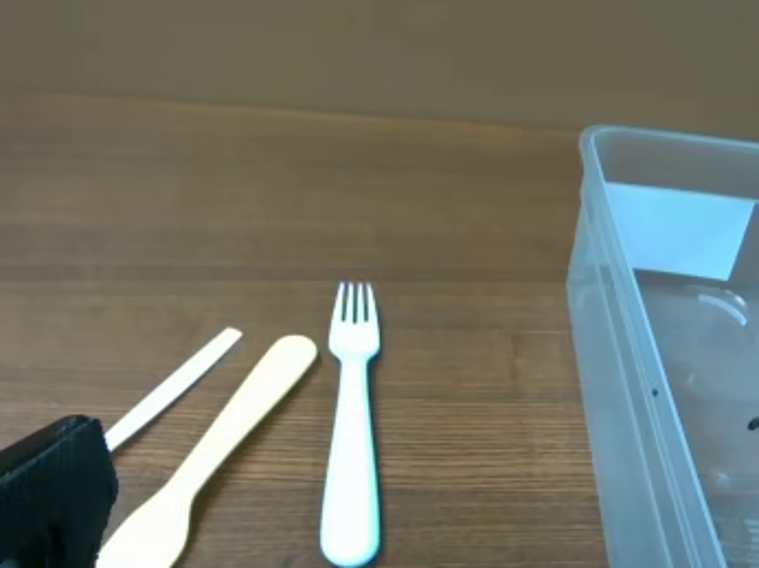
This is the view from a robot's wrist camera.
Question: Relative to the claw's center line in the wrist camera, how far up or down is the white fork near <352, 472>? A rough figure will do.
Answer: Offset is 157 millimetres down.

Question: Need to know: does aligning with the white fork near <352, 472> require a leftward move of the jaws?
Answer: Yes

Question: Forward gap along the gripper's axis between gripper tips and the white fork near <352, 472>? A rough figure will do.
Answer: That'd be 142 millimetres.

